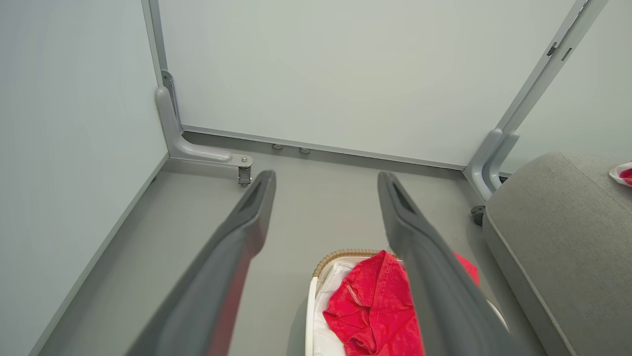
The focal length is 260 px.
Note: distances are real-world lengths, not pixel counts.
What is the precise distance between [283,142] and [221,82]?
24.2 centimetres

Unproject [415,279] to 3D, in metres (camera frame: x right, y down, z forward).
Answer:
(0.028, 0.028, 0.072)

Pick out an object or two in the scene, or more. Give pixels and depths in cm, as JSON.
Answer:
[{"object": "clothing", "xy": [370, 310], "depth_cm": 45.4}]

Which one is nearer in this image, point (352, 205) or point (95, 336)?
point (95, 336)

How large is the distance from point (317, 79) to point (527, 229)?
59.0cm

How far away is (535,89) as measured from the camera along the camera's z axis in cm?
68.6

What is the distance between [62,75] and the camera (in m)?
0.305

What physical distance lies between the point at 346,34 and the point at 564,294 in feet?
2.241

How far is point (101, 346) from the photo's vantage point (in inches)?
16.10

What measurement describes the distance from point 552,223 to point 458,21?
483mm

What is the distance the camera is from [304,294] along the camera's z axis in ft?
1.743

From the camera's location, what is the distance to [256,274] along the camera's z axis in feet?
1.786

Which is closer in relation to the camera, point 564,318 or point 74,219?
point 74,219

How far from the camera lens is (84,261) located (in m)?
0.404

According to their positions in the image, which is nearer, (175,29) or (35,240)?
(35,240)

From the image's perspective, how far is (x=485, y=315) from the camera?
5.5cm

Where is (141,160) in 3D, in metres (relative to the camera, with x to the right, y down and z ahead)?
(-0.365, -0.036, 0.528)

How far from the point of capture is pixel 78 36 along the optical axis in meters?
0.317
